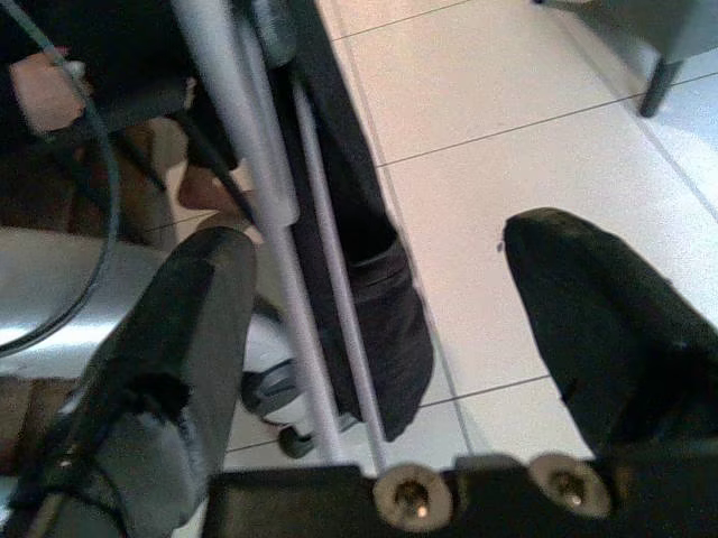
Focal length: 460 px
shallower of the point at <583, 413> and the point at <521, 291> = the point at <583, 413>
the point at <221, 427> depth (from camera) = 0.074 m
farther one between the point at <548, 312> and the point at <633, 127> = the point at <633, 127>
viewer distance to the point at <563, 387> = 0.081 m
